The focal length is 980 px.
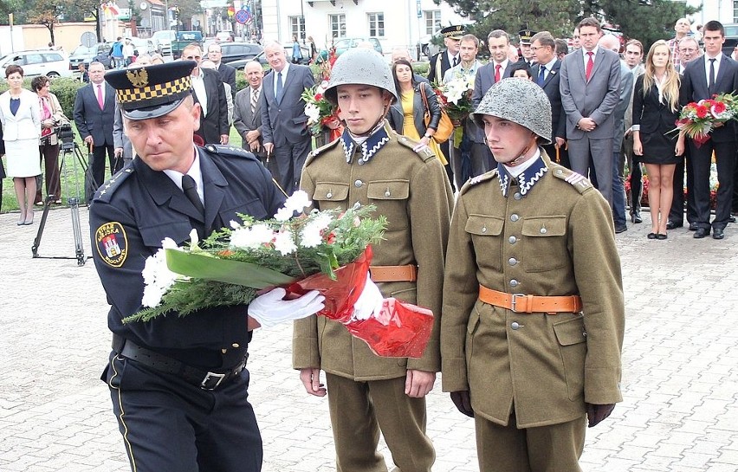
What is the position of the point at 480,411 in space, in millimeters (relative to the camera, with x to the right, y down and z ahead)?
(456, 720, 3992)

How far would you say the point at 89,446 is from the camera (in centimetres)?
595

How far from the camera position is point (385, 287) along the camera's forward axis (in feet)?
14.3

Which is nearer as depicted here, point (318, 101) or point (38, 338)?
point (38, 338)

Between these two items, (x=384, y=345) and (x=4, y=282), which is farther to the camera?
(x=4, y=282)

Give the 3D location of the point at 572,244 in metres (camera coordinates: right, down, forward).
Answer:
(0.80, 0.03, 3.82)

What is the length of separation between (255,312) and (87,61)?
1851 inches

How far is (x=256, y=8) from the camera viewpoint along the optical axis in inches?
3002

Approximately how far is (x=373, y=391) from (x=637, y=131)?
8274 millimetres

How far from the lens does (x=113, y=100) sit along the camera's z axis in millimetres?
15508

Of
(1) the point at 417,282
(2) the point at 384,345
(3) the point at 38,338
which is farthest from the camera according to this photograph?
(3) the point at 38,338

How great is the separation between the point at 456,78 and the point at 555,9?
16.4 meters

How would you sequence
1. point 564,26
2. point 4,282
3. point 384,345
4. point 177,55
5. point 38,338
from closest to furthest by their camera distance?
point 384,345
point 38,338
point 4,282
point 564,26
point 177,55

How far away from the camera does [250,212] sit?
372 cm

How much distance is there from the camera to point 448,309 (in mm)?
4090

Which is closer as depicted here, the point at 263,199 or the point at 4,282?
the point at 263,199

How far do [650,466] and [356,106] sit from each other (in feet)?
8.44

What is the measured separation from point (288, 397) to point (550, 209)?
332cm

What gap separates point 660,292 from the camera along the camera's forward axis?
9.12m

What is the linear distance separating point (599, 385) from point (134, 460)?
1755 millimetres

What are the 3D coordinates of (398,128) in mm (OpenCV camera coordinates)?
(374, -1346, 12219)

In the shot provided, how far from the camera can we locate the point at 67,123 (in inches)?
526

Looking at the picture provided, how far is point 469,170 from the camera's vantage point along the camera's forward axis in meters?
14.2
